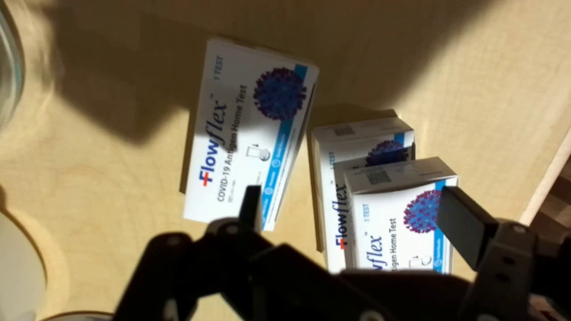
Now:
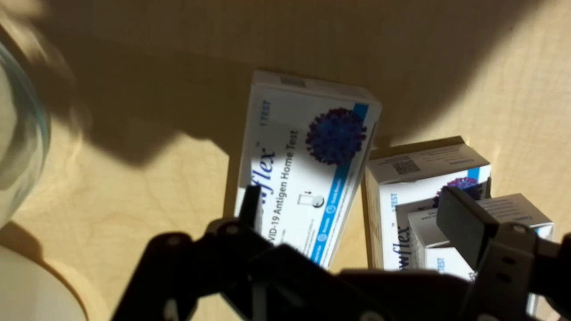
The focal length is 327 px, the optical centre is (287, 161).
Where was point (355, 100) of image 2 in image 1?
[296, 62]
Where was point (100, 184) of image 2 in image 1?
[67, 135]
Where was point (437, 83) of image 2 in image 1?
[372, 59]
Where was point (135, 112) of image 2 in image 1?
[105, 67]
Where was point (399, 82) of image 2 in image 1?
[339, 56]
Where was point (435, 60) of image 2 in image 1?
[369, 39]
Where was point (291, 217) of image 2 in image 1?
[240, 168]
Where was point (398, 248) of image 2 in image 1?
[336, 206]
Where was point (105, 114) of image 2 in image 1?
[77, 67]
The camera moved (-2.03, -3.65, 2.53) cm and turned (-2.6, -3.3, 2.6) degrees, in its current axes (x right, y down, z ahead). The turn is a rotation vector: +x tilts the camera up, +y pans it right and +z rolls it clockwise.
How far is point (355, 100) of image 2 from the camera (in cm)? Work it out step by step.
Match in image 1: (296, 62)
Lens distortion: small
Without the rotation = (296, 62) rotated by (2.6, 3.3, -2.6) degrees = (310, 45)
Parallax in y = 45 - 100 = -55 px
Pixels from centre = 45 - 161 = -116 px
Depth = (focal length * move down - pixels from centre * move ahead) / parallax = (327 * (-3.65) - (-116) * 2.53) / (-55) = (-1193.55 - (-293.48)) / (-55) = -900.07 / (-55) = 16.4 cm
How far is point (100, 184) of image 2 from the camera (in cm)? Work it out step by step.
Match in image 1: (67, 135)
Lens distortion: small
Without the rotation = (67, 135) rotated by (2.6, 3.3, -2.6) degrees = (91, 131)
Parallax in y = 131 - 184 = -53 px
Pixels from centre = 131 - 161 = -30 px
Depth = (focal length * move down - pixels from centre * move ahead) / parallax = (327 * (-3.65) - (-30) * 2.53) / (-53) = (-1193.55 - (-75.9)) / (-53) = -1117.65 / (-53) = 21.1 cm
